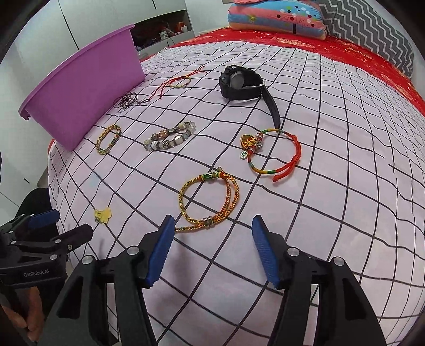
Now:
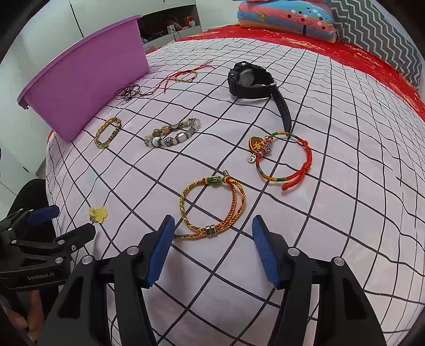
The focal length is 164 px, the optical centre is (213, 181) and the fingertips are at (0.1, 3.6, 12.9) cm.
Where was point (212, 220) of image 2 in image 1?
[209, 213]
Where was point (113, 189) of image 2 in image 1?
[117, 191]
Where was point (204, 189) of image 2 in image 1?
[201, 185]
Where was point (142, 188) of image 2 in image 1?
[144, 188]
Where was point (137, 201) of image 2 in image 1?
[140, 200]
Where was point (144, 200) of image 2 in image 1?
[146, 198]
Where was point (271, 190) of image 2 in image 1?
[263, 182]
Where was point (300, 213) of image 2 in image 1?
[292, 202]
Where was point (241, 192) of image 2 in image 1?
[234, 184]
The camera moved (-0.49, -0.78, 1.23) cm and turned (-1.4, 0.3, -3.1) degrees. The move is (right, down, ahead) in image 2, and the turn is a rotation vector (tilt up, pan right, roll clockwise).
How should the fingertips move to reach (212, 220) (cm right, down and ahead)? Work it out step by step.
Match in image 1: (209, 213)
Lens distortion: too large to triangulate
Estimated depth ≈ 13.2 cm
Right of the camera = (x - centre x) * depth / focal length = (212 - 213) * 13.2 / 164 = -0.1 cm
Down from the camera = (y - centre y) * depth / focal length = (220 - 181) * 13.2 / 164 = 3.1 cm
From the fingertips = (right, down, depth) - fingertips = (-0.1, 3.1, 13.2) - (0.1, 3.6, 12.9) = (-0.2, -0.5, 0.3) cm
Would closing now pinch that exact spot? yes
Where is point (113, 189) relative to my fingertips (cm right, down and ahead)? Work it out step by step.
Match in image 1: (117, 191)
Lens distortion: too large to triangulate
Estimated depth ≈ 16.7 cm
Right of the camera ≈ -11.8 cm
Down from the camera ≈ 1.0 cm
From the fingertips = (right, down, depth) - fingertips = (-11.8, 1.0, 16.7) - (0.1, 3.6, 12.9) = (-11.9, -2.6, 3.8) cm
Would closing now pinch that exact spot? no
